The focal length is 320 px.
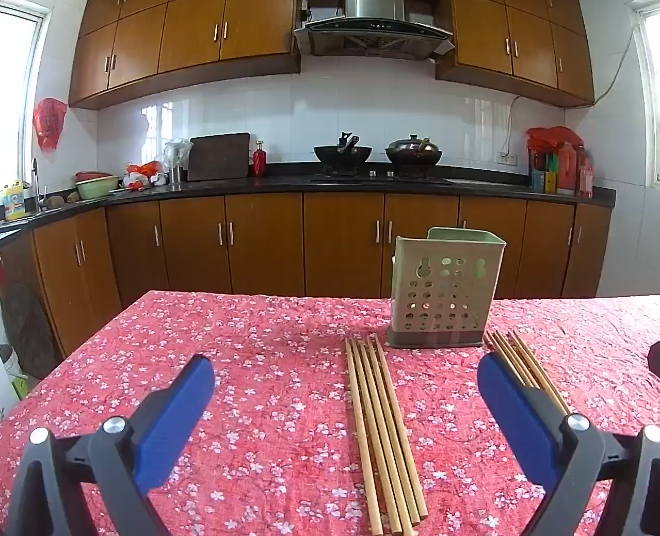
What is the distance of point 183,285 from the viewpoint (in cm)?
158.6

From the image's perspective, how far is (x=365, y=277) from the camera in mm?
1570

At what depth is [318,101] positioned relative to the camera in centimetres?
181.8

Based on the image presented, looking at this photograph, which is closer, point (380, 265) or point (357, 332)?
point (357, 332)

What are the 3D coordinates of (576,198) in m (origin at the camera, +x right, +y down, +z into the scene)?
(1.434, -0.415, 1.415)

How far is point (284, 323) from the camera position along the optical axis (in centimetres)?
45.1

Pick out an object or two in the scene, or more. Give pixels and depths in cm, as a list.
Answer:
- pale green perforated utensil holder (445,289): 35.9 cm
- dark kitchen counter (401,186): 142.8 cm
- red floral tablecloth (225,325): 44.2 cm

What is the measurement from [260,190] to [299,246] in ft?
1.079

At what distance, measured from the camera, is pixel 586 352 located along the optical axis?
13.13 inches

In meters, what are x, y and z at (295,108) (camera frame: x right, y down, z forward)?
(-0.230, -1.015, 1.830)

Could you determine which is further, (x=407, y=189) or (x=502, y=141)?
(x=502, y=141)

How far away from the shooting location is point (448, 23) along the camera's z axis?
4.534 ft

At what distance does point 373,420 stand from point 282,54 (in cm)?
174.5

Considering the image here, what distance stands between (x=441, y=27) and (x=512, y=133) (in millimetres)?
897

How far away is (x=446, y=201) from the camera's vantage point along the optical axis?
4.745 ft

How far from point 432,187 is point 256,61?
119.9 cm

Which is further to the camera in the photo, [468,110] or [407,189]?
[468,110]

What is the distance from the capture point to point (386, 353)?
14.93 inches
